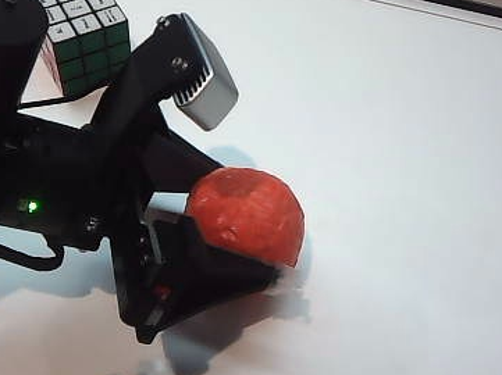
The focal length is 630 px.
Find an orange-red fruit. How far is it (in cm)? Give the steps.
Location: (246, 211)
Endpoints: (189, 195), (304, 227)
Size in the image = √((304 − 189)² + (227 − 195)²) = 119 px
Actual size ≈ 6.5 cm
Depth = focal length × actual size ÷ size in the image = 630 × 6.5 ÷ 119 = 34.4 cm
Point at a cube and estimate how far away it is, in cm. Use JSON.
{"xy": [86, 47], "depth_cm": 44.9}
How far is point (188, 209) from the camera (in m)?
0.354
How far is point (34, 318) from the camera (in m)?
0.370
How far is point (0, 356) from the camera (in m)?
0.356
